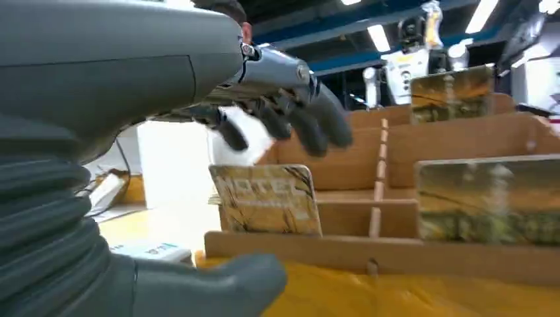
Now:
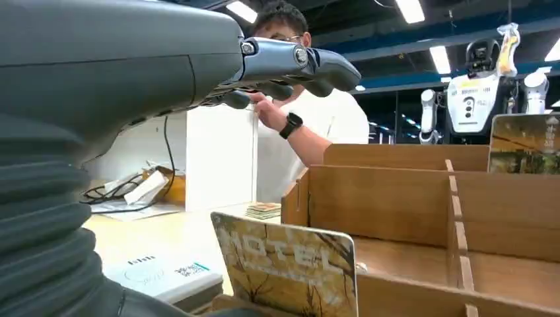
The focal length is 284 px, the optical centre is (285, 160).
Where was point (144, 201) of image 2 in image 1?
[101, 206]
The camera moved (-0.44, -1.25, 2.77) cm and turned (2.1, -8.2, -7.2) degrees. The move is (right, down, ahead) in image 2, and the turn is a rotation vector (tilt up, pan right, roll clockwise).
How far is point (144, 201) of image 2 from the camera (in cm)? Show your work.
Same point in image 1: (101, 206)
Lens distortion: small
Without the rotation = (101, 206) rotated by (-2.1, 8.2, 7.2) degrees = (149, 193)
Parallax in y = 193 − 201 = -8 px, too small to triangulate
Depth by eye ≈ 58.8 cm
